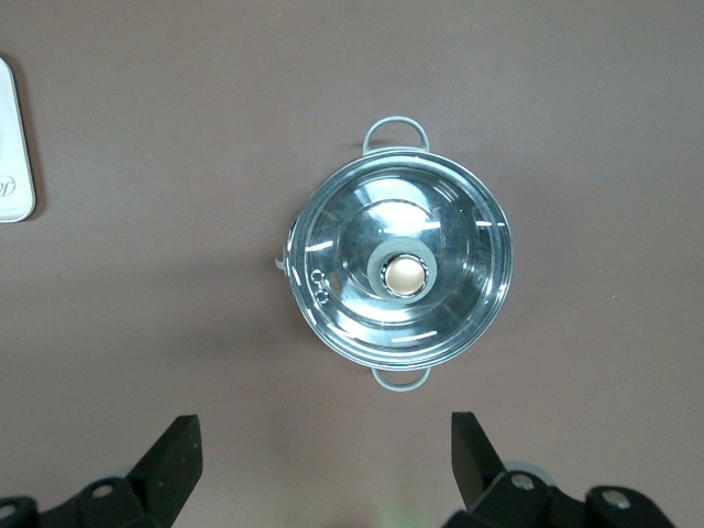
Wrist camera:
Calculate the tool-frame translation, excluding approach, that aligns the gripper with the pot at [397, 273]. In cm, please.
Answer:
It's 5.4 cm right and 2.4 cm up.
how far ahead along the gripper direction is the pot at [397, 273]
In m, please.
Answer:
Still 0.247 m.
